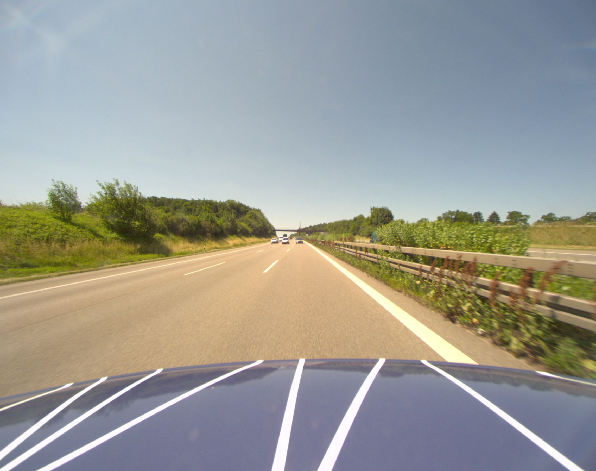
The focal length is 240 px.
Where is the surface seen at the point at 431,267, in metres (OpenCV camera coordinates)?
(3.57, 0.85, 6.23)

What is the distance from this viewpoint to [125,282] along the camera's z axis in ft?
34.0

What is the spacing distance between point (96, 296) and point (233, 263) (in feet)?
31.1

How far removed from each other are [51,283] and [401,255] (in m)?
15.3

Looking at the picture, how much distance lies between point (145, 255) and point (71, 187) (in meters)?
8.42

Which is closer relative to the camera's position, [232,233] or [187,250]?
[187,250]

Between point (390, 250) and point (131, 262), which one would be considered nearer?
point (390, 250)

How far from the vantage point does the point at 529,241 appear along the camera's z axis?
5.56m

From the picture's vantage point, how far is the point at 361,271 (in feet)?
34.0

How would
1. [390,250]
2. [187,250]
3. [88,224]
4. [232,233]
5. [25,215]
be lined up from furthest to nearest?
[232,233]
[187,250]
[88,224]
[25,215]
[390,250]

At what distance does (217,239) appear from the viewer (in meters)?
50.5

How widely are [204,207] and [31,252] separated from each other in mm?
38458

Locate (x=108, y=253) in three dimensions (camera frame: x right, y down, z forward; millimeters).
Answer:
(-16514, 1573, 20953)

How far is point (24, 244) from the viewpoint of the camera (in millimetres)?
15718

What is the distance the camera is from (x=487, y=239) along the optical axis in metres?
6.34

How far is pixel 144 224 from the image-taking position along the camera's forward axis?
26878 millimetres

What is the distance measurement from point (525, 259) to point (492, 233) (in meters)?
1.35

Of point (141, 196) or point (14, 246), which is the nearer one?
point (14, 246)

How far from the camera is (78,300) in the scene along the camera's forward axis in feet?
24.1

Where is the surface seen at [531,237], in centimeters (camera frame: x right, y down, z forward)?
(566, 5, 564)

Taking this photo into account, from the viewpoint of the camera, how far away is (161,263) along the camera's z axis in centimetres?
1964

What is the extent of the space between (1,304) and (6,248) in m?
11.3

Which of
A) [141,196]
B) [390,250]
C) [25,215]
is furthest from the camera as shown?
[141,196]
